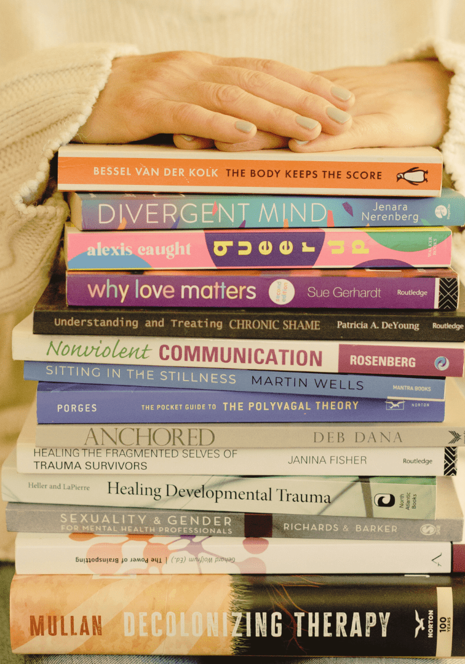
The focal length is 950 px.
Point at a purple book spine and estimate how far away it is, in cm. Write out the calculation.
Position in the image: (213, 406)
Edges: (37, 403), (442, 409)
Size in the image = sqrt((442 - 37)^2 + (409 - 403)^2) = 405 px
Actual size ≈ 20.9 cm
Depth = focal length * actual size / size in the image = 950 * 20.9 / 405 = 49.0 cm
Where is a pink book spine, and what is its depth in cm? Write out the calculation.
Position in the image: (259, 250)
Edges: (65, 250), (450, 248)
Size in the image = sqrt((450 - 65)^2 + (250 - 248)^2) = 385 px
Actual size ≈ 19.6 cm
Depth = focal length * actual size / size in the image = 950 * 19.6 / 385 = 48.4 cm
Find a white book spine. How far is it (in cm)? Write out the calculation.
Position in the image: (224, 556)
Edges: (15, 553), (450, 559)
Size in the image = sqrt((450 - 15)^2 + (559 - 553)^2) = 435 px
Actual size ≈ 22.8 cm
Depth = focal length * actual size / size in the image = 950 * 22.8 / 435 = 49.8 cm
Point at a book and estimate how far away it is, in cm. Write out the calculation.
Position in the image: (238, 461)
Edges: (19, 461), (454, 461)
Size in the image = 454 - 19 = 435 px
Actual size ≈ 22.8 cm
Depth = focal length * actual size / size in the image = 950 * 22.8 / 435 = 49.8 cm
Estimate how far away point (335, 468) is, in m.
0.496
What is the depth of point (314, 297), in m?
0.482
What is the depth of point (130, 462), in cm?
49.6
